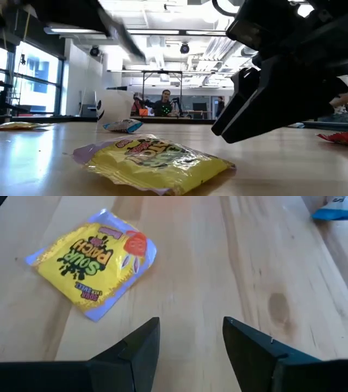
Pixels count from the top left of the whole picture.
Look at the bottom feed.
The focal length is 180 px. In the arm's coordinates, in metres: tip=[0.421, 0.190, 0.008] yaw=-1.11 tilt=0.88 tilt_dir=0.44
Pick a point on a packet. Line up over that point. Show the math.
Packet: at (93, 256)
Going straight down, the gripper lands at: (192, 331)
Error right in the image ≈ -0.073 m
Error up in the image ≈ 0.050 m
Image right, in the arm's axes = (cos(yaw), sin(yaw)) = (cos(-1.11), sin(-1.11)) = (0.445, -0.896)
Image up, in the arm's axes = (-sin(yaw), cos(yaw)) = (0.896, 0.445)
Move = error right × image right + error up × image up = -0.073 × (0.445, -0.896) + 0.050 × (0.896, 0.445) = (0.012, 0.088) m
New position = tip + move = (0.421, 0.190) + (0.012, 0.088) = (0.433, 0.278) m
Distance to move = √(0.012² + 0.088²) = 0.089 m
Lined up already (within 0.02 m)? 0.089 ≥ 0.02, so no
